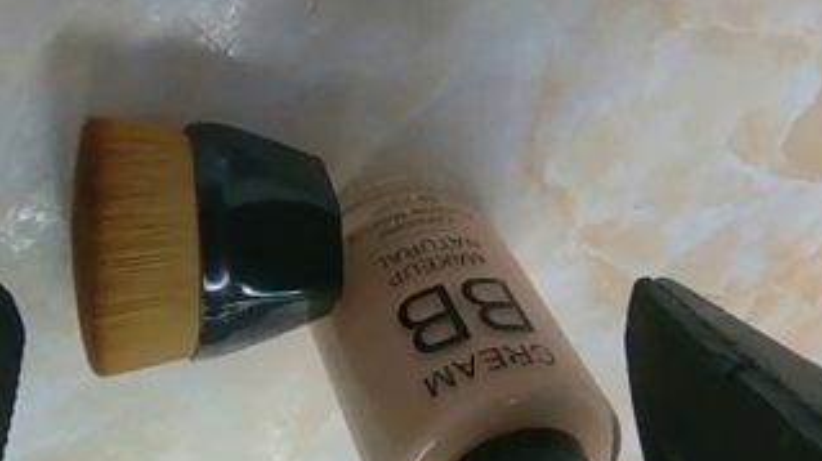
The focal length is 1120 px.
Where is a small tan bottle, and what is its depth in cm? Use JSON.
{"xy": [444, 343], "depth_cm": 15.4}
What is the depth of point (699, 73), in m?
0.20
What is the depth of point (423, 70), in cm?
18.0
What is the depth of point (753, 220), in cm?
22.0
